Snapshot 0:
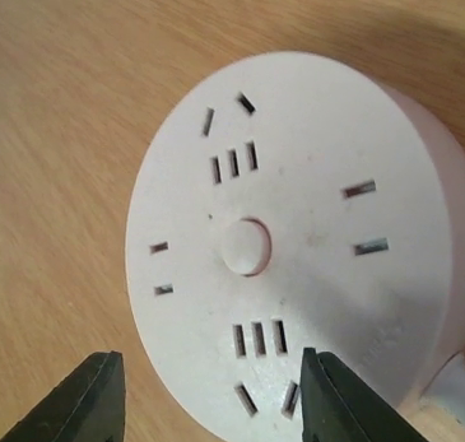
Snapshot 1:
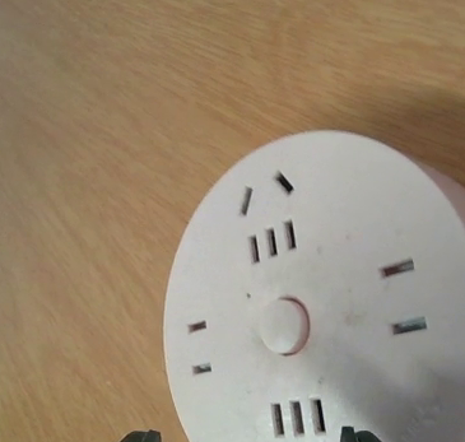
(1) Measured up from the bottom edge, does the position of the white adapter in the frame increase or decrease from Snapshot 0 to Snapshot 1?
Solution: decrease
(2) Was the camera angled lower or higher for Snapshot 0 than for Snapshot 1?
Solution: lower
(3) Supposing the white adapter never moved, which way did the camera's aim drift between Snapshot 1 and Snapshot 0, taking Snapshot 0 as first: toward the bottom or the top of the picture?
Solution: the top
